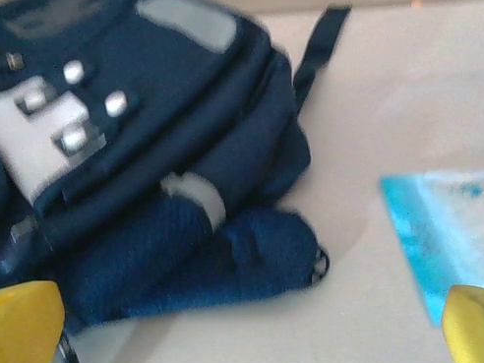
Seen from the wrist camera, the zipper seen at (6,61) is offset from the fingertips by 18.6 centimetres left.
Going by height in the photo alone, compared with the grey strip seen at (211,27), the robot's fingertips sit lower.
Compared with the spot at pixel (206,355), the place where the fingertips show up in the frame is higher.
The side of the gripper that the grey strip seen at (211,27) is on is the left.
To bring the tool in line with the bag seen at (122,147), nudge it left.
